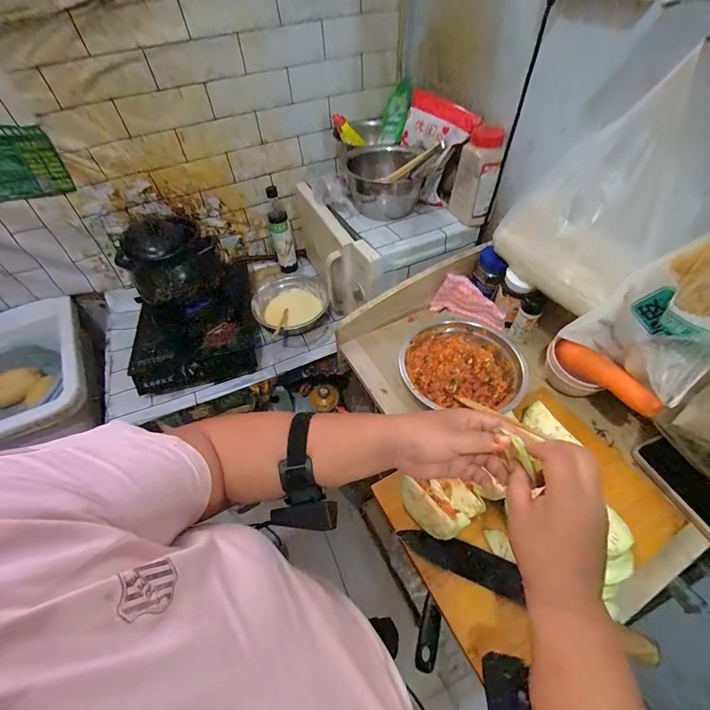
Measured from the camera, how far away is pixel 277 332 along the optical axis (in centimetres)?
89.3

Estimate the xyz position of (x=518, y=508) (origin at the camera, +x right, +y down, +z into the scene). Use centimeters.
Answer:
(14.6, 13.8, 32.0)

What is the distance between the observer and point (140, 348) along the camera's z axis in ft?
2.745

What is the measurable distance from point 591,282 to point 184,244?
916 mm

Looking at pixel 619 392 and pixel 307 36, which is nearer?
pixel 619 392

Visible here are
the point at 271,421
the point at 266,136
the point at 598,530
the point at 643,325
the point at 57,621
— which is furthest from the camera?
the point at 266,136

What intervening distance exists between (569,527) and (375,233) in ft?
2.284

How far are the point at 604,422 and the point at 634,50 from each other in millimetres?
546

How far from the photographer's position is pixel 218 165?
0.913 metres

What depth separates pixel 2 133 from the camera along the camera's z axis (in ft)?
2.297

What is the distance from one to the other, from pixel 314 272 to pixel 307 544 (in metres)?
0.786

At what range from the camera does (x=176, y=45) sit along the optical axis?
0.718m

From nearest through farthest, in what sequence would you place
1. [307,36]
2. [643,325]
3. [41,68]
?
[643,325], [41,68], [307,36]

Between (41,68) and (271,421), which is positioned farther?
(41,68)

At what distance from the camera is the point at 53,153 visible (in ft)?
2.465

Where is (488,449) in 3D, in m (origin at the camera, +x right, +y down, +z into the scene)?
(0.133, 0.094, 0.356)

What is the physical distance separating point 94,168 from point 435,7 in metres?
0.870

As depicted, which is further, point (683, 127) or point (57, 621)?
point (683, 127)

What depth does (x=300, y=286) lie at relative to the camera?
3.369 ft

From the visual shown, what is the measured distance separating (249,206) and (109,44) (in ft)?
1.345

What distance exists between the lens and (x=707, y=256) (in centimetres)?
41.4

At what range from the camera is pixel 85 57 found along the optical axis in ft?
2.213

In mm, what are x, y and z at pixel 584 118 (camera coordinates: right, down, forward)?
(376, -388, 586)
